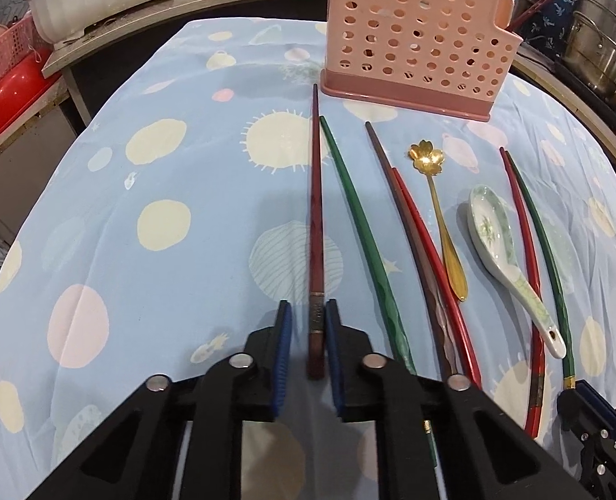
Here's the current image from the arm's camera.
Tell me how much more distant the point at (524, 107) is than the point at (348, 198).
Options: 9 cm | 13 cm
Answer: 9 cm
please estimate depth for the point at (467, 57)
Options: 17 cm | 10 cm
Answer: 17 cm
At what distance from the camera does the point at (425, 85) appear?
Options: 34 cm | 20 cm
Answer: 20 cm
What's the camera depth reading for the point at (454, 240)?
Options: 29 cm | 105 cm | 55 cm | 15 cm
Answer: 15 cm
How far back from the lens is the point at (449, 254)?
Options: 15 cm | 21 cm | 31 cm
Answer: 15 cm
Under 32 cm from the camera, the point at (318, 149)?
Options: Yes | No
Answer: Yes
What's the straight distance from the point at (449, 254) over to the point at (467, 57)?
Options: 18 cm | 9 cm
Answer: 18 cm
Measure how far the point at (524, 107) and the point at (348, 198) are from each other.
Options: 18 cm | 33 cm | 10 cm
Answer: 33 cm
